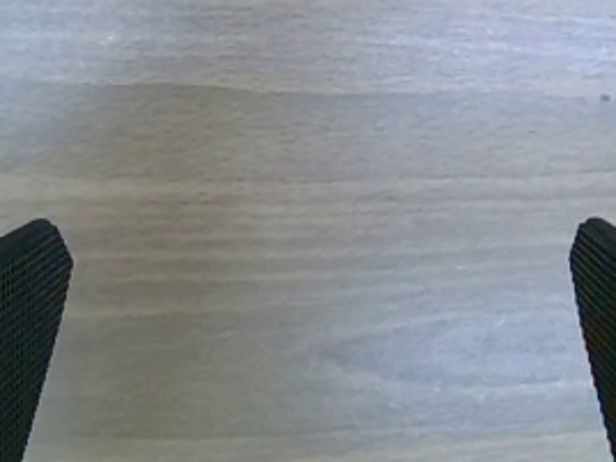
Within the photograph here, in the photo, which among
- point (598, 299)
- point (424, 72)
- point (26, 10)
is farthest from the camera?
point (424, 72)

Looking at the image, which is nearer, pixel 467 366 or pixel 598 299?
pixel 598 299

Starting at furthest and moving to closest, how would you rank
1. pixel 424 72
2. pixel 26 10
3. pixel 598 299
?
1. pixel 424 72
2. pixel 26 10
3. pixel 598 299

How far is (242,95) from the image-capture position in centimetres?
26.5

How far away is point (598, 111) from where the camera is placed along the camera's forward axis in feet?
0.948

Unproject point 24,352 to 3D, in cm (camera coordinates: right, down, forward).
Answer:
(-4.1, 1.7, 13.5)

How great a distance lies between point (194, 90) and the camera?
0.262 meters

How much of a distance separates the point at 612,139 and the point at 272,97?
0.375 feet

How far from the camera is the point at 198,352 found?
0.899 ft

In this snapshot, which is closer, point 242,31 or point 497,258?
point 242,31

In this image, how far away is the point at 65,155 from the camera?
0.257m

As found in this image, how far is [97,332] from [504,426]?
5.25 inches

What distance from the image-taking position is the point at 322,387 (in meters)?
0.284

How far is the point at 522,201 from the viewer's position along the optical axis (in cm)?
28.8

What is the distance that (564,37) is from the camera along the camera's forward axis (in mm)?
283

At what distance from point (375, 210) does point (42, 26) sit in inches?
4.39

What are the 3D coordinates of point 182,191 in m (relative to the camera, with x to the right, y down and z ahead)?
(-0.036, -0.012, 0.266)

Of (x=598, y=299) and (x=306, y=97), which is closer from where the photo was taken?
(x=598, y=299)

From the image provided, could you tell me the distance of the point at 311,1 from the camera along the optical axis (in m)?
0.264

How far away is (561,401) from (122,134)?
6.56 inches

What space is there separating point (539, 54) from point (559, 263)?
0.226 feet

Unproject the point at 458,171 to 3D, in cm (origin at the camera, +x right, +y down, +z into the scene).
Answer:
(4.8, -1.9, 28.2)

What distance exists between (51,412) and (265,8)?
5.20 inches
